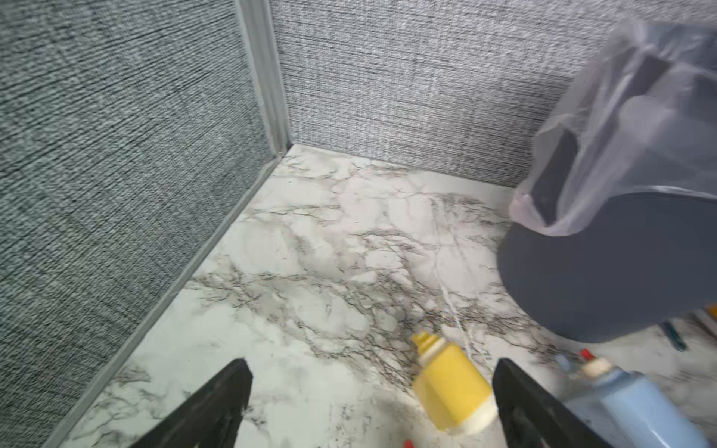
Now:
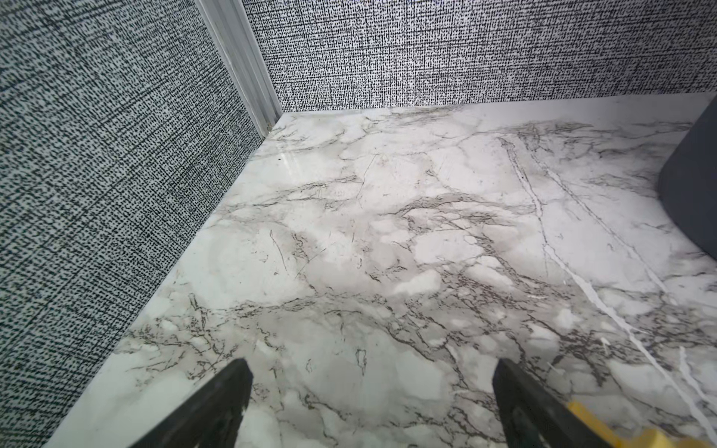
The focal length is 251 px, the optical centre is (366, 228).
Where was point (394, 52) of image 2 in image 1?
[378, 124]
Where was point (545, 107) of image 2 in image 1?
[464, 184]
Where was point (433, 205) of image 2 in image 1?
[382, 234]
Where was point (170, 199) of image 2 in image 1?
[211, 196]
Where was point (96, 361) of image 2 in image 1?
[155, 294]
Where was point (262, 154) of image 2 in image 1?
[277, 175]
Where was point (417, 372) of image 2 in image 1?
[354, 318]
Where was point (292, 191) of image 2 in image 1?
[297, 207]
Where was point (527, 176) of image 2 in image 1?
[438, 227]
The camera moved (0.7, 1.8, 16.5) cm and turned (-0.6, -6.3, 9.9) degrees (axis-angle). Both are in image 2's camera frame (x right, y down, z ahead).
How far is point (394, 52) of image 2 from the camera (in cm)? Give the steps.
Match in image 1: (378, 124)
Lens distortion: small, but non-square pixels can throw off triangulation
Depth ≈ 36.0 cm
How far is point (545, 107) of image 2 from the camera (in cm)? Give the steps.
Match in image 1: (464, 184)
Lens distortion: small
With the camera's turn undone = (464, 184) rotated by (0.6, 6.3, -9.9) degrees = (488, 160)
Shift in x = 488 - 545 = -57 px
Pixels from centre = 488 - 366 = 122 px
Depth = (focal length * move right - pixels from centre * move ahead) / shift = (251 * 0.7 - 122 * 16.5) / (-57) = (175.7 - 2013) / (-57) = -1837.3 / (-57) = 32.2 cm
